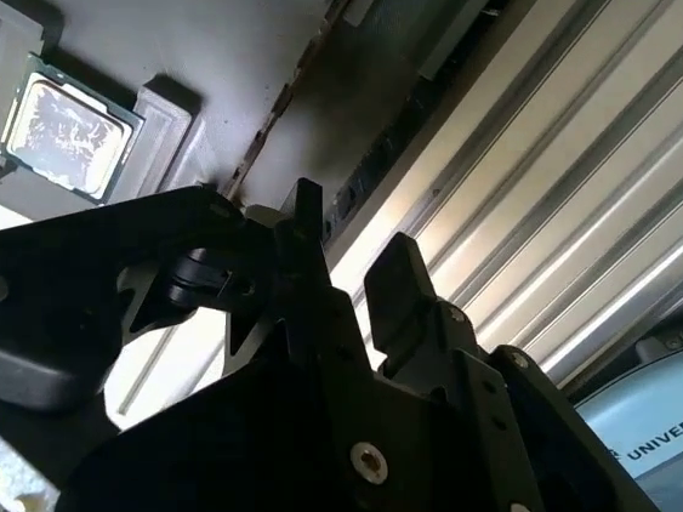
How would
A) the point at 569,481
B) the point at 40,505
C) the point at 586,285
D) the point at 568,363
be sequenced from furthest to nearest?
the point at 568,363 → the point at 586,285 → the point at 569,481 → the point at 40,505

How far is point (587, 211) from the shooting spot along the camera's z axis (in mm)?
192

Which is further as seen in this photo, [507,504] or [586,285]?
[586,285]

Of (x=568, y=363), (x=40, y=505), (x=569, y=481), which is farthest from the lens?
(x=568, y=363)

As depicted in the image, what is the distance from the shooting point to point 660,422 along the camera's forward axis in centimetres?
20.8

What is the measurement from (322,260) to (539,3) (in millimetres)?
117

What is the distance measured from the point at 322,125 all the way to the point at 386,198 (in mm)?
40

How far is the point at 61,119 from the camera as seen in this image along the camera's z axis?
0.148 metres

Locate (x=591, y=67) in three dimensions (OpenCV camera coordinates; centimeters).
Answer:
(8.6, -6.5, 16.4)

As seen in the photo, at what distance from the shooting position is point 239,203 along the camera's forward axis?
0.175 metres

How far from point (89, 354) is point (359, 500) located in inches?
1.63

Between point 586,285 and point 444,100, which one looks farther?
point 586,285

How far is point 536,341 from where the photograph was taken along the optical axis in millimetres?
226

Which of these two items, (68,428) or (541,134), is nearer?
(68,428)

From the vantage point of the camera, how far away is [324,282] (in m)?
0.100

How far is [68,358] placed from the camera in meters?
0.064

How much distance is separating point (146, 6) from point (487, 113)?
0.118m

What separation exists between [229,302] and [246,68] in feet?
0.282

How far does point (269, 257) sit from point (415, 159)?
0.092m

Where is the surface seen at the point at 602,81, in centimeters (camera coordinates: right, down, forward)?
(9.1, -6.1, 16.7)

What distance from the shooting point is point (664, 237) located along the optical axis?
0.200 m

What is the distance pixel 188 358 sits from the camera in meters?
0.226

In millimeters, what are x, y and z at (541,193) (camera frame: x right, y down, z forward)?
(78, -24, 188)
